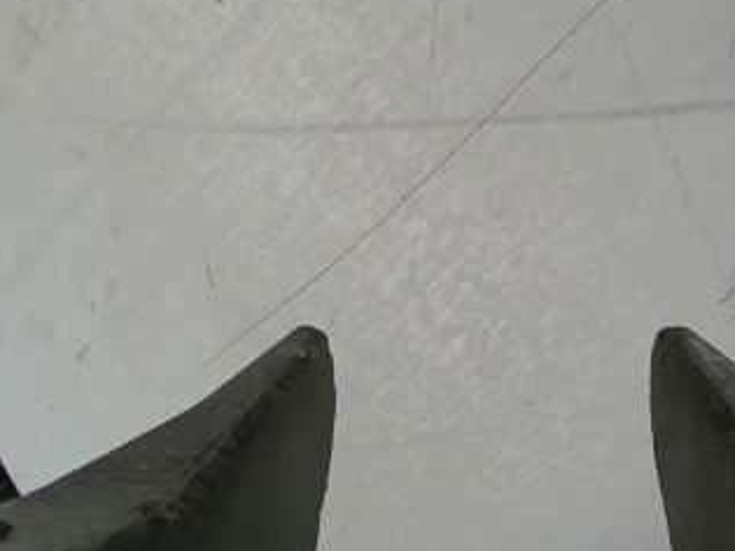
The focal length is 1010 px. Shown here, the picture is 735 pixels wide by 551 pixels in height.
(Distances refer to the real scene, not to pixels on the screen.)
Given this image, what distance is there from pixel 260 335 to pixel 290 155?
0.051 metres

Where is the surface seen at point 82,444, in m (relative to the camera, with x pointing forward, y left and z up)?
(0.329, 0.087, -0.052)

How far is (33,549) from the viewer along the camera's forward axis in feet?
0.245

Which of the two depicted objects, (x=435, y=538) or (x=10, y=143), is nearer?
(x=435, y=538)

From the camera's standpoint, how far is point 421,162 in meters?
0.249

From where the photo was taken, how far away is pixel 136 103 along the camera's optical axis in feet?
0.963

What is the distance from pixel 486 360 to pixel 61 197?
0.475 ft

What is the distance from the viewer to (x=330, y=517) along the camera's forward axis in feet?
0.927

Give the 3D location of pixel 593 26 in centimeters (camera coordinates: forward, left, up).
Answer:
(22.0, -5.1, 5.6)

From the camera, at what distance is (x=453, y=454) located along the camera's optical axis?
25.8cm

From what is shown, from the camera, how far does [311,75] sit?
0.261m

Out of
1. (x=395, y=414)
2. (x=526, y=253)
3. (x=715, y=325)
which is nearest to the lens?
(x=715, y=325)

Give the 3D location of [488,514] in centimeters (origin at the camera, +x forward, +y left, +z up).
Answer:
(25.6, -3.1, -6.0)

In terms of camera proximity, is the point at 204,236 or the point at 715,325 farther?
the point at 204,236

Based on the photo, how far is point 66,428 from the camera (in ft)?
1.085

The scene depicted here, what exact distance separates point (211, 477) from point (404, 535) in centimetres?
18.6

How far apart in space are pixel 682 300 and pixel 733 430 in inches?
5.03

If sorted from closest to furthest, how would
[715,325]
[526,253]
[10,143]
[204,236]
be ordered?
[715,325]
[526,253]
[204,236]
[10,143]

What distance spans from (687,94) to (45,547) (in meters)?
0.174

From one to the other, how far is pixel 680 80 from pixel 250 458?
0.486 feet

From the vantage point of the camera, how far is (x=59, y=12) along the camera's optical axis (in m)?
0.303

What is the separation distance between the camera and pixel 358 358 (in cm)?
26.9

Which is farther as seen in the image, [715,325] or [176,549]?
[715,325]
